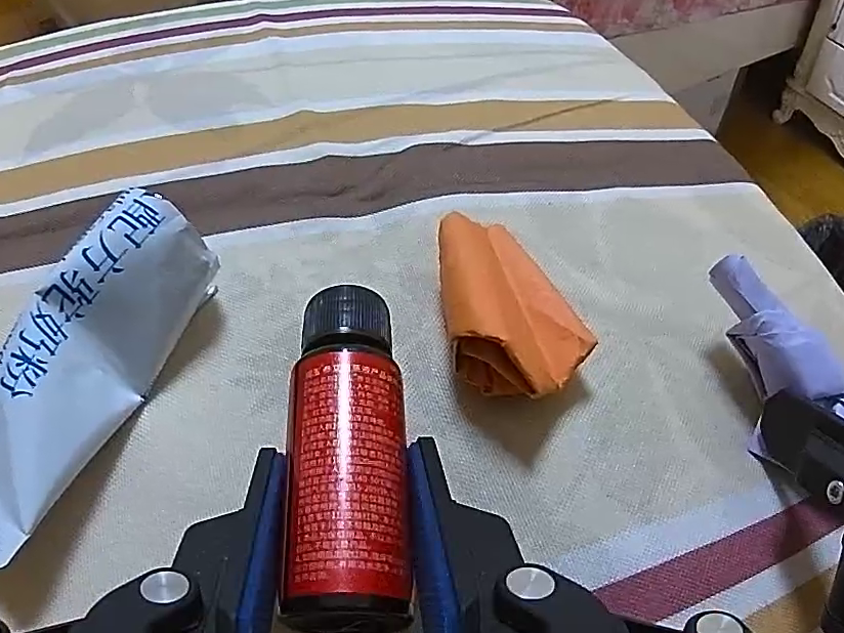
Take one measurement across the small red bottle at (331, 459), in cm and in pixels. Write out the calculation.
Actual size ≈ 2.1 cm
Endpoints: (288, 459), (405, 459)
Size in the image = 405 - 288 = 117 px
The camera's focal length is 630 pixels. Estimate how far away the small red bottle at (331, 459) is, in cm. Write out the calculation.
Distance from the camera = focal length · actual size / size in the image = 630 · 2.1 / 117 = 11.3 cm
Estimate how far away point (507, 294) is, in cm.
14.0
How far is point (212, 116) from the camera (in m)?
0.225
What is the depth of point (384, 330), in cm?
12.9
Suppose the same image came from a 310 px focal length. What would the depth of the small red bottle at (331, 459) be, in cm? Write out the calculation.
Distance from the camera = focal length · actual size / size in the image = 310 · 2.1 / 117 = 5.6 cm
